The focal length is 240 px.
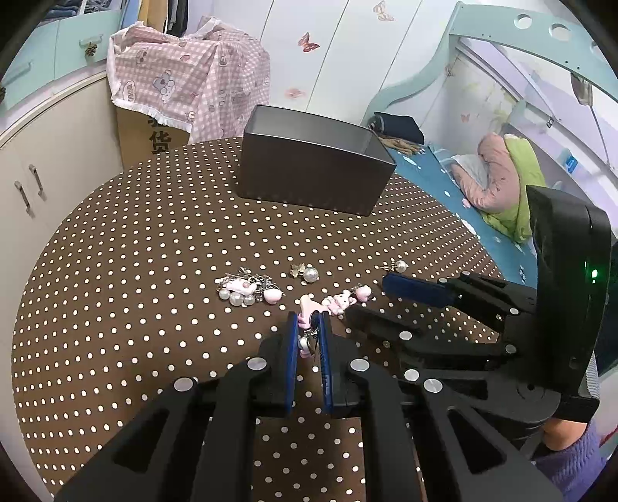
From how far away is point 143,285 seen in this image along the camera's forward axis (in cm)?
14.1

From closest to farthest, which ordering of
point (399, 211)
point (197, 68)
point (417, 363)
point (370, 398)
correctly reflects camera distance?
point (370, 398) → point (417, 363) → point (399, 211) → point (197, 68)

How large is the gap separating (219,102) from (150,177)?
0.63 m

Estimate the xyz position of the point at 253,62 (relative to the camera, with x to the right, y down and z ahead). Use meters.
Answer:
(-0.265, -0.929, 0.824)

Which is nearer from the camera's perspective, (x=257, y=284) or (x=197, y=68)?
(x=257, y=284)

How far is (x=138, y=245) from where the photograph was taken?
158 mm

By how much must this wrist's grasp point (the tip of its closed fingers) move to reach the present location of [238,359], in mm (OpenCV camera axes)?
(-44, 27, 2)

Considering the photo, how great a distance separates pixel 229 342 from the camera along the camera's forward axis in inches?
5.40

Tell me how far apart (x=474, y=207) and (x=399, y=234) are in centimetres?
130.7

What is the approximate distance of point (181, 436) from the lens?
0.04 metres

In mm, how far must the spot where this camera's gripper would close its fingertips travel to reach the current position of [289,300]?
41

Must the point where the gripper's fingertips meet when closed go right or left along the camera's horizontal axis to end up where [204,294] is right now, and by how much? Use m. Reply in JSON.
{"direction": "left", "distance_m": 0.073}

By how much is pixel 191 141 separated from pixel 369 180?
26.06 inches

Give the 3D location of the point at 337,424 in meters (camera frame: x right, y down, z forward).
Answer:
(0.017, 0.102, 0.120)

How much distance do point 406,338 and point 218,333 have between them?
113 millimetres

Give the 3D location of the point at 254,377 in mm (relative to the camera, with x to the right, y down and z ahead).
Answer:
(-18, 39, 70)

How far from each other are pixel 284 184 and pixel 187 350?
16.3 centimetres

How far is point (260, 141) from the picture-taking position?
0.584 ft

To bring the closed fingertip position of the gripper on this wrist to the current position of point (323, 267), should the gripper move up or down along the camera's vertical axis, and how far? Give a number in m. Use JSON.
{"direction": "up", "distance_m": 0.027}

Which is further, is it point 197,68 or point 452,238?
point 197,68

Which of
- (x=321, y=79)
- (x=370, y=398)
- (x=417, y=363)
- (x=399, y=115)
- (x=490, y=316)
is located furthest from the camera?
(x=399, y=115)

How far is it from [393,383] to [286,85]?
5.292ft

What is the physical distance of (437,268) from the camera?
238 mm

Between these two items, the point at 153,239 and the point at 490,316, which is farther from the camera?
the point at 153,239

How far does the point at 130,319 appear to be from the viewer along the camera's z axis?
123 millimetres

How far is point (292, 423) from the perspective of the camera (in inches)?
4.55

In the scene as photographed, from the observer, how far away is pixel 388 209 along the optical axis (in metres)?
0.28
